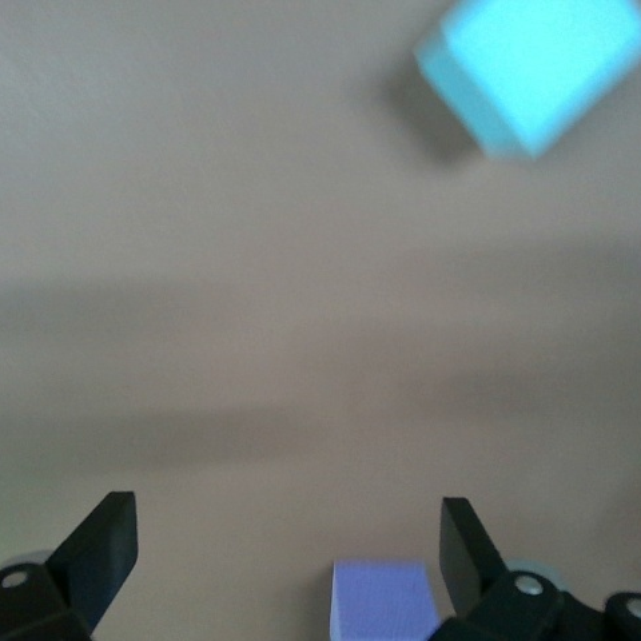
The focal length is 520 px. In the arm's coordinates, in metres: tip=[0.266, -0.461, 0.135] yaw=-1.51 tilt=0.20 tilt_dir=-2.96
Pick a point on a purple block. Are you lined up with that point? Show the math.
Purple block: pixel (382, 601)
Going straight down, the gripper lands at: (297, 362)
Error right in the image ≈ 0.048 m
Error up in the image ≈ -0.148 m
Image right, in the arm's axes = (cos(yaw), sin(yaw)) = (cos(-1.51), sin(-1.51)) = (0.061, -0.998)
Image up, in the arm's axes = (-sin(yaw), cos(yaw)) = (0.998, 0.061)
Move = error right * image right + error up * image up = 0.048 * (0.061, -0.998) + (-0.148) * (0.998, 0.061) = (-0.145, -0.057) m
Target = tip + move = (0.266, -0.461) + (-0.145, -0.057) = (0.121, -0.518) m
Distance to move = sqrt((-0.145)^2 + (-0.057)^2) = 0.156 m
Lined up (within 0.02 m)? 0.156 >= 0.02, so no
